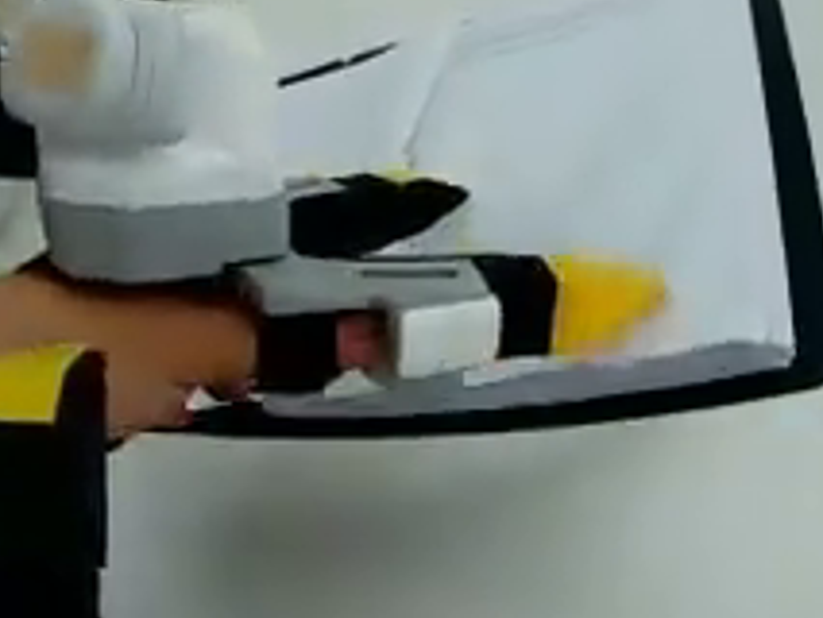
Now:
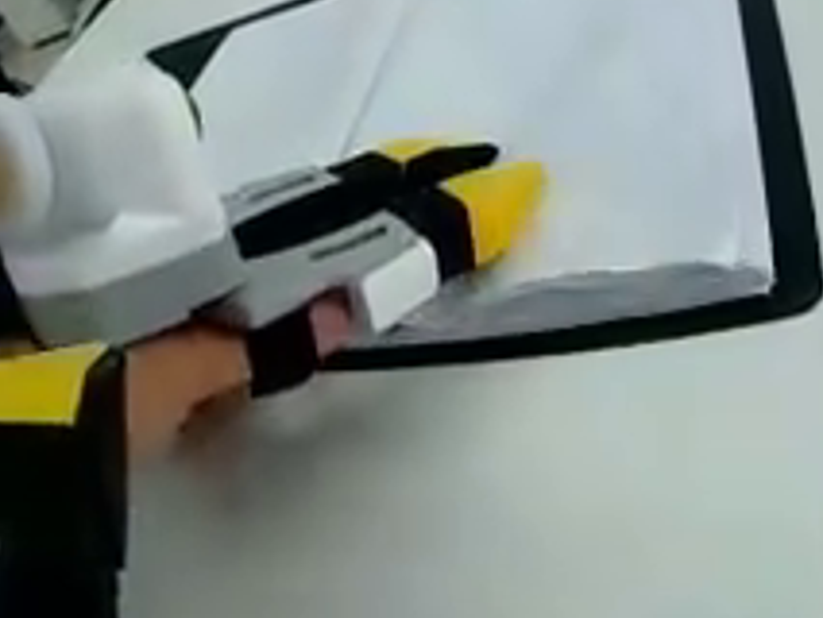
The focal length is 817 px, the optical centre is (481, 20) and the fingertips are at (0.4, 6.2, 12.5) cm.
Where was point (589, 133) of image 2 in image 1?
[616, 210]
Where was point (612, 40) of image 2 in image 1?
[638, 116]
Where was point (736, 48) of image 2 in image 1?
[758, 121]
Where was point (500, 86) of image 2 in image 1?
[532, 162]
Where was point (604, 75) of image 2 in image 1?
[631, 151]
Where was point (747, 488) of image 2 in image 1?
[773, 556]
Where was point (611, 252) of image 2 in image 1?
[641, 333]
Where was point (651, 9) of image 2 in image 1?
[675, 84]
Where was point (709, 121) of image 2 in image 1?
[732, 196]
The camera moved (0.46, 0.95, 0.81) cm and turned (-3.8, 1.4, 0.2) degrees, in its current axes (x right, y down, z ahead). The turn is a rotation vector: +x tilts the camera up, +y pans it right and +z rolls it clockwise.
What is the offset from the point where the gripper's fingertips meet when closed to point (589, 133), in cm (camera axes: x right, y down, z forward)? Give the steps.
Same point in image 1: (616, 210)
Lens distortion: too large to triangulate
Depth ≈ 31.0 cm
Right of the camera = (x − centre x) × depth ÷ focal length = (589 − 481) × 31.0 ÷ 817 = 4.1 cm
Down from the camera = (y − centre y) × depth ÷ focal length = (133 − 20) × 31.0 ÷ 817 = 4.3 cm
From the fingertips = (right, down, depth) − fingertips = (4.1, 4.3, 31.0) − (0.4, 6.2, 12.5) = (3.7, -1.9, 18.5) cm
If I closed now, would that point be between the fingertips? no
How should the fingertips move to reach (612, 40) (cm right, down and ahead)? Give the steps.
Same point in image 1: (638, 116)
Lens distortion: small
Corrected for the turn = (638, 116) rotated by (3.8, -1.4, -0.2) degrees = (617, 61)
Parallax in y = 61 − 40 = 21 px
Pixels from centre = 61 − 20 = 41 px
Depth = (focal length × move down − pixels from centre × move ahead) ÷ parallax = (817 × 0.95 − 41 × 0.81) ÷ 21 = (776.15 − 33.21) ÷ 21 = 742.94 ÷ 21 = 35.4 cm
Right of the camera = (x − centre x) × depth ÷ focal length = (612 − 481) × 35.4 ÷ 817 = 5.7 cm
Down from the camera = (y − centre y) × depth ÷ focal length = (40 − 20) × 35.4 ÷ 817 = 0.9 cm
From the fingertips = (right, down, depth) − fingertips = (5.7, 0.9, 35.4) − (0.4, 6.2, 12.5) = (5.3, -5.3, 22.9) cm
If I closed now, would that point be between the fingertips? no
